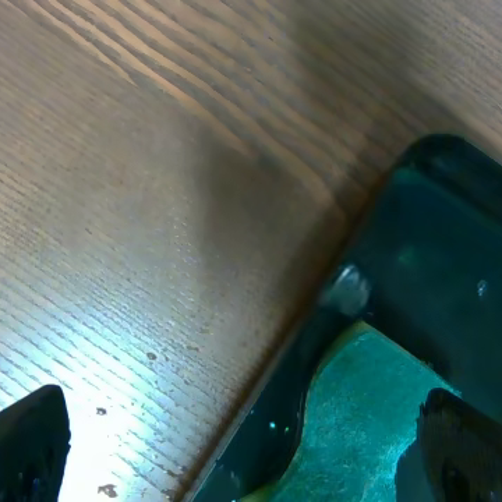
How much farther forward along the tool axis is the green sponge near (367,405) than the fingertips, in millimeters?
96
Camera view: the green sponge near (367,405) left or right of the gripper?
right
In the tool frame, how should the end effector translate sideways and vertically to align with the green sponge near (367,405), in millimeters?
right by 61, then down by 94
